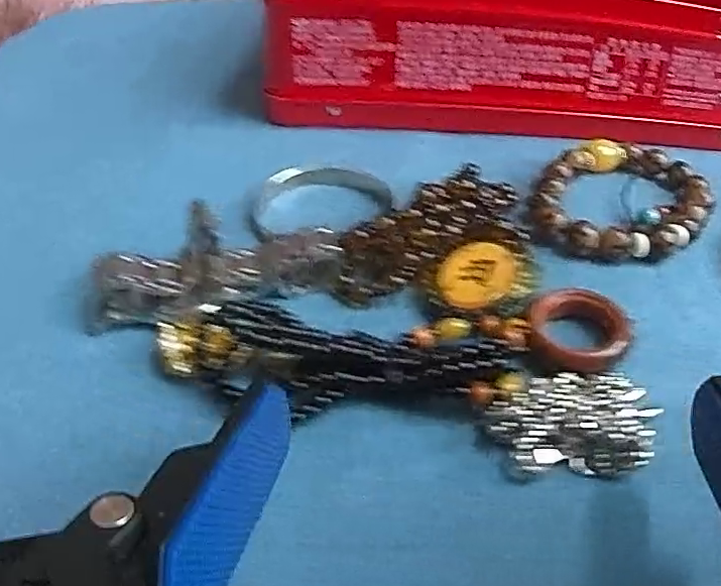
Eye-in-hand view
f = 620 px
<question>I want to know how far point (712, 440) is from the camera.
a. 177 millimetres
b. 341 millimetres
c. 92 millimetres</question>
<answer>c.</answer>
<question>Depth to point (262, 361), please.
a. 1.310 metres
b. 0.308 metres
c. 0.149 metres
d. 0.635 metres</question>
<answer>c.</answer>
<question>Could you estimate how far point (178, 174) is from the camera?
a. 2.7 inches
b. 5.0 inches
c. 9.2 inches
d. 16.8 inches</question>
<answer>c.</answer>
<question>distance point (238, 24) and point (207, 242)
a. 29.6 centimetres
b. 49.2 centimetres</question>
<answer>a.</answer>
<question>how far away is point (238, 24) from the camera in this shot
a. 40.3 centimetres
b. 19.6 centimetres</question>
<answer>a.</answer>
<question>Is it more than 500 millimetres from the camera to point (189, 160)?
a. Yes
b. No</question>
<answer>b.</answer>
